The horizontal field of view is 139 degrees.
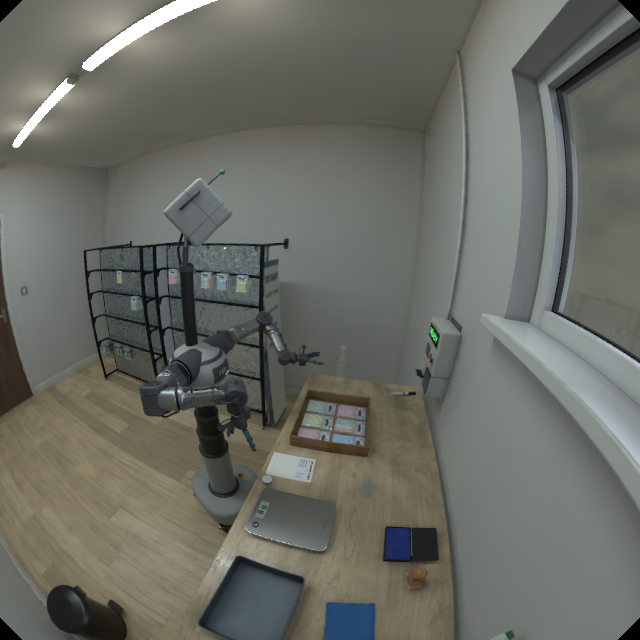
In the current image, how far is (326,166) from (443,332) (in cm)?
172.1

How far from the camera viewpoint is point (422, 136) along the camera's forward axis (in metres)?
1.674

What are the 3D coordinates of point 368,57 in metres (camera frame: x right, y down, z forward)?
(0.245, -1.324, 0.839)

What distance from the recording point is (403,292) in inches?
82.80

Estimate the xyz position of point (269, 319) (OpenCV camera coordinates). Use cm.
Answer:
(-25.0, -0.2, 128.6)

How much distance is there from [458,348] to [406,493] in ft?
1.761

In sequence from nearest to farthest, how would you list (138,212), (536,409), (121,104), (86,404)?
(536,409), (121,104), (86,404), (138,212)

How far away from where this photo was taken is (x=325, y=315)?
2301 millimetres

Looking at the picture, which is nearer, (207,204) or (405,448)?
(207,204)

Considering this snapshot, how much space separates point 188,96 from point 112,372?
117.26 inches

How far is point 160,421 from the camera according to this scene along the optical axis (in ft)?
6.470

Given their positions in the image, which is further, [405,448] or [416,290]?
[416,290]

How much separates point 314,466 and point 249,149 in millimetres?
2434

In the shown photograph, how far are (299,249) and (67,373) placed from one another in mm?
3289

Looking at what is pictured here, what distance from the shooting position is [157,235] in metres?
2.417

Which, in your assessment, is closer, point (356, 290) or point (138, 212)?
point (356, 290)

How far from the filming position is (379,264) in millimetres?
2078

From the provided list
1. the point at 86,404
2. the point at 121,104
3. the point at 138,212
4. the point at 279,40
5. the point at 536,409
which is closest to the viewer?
the point at 536,409

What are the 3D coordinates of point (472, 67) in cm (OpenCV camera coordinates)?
(60.5, -100.1, 56.6)

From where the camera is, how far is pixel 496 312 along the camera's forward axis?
0.611 meters

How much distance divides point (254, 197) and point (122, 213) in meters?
1.916

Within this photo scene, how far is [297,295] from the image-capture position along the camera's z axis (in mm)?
2299

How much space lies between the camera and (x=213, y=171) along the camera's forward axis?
6.884ft
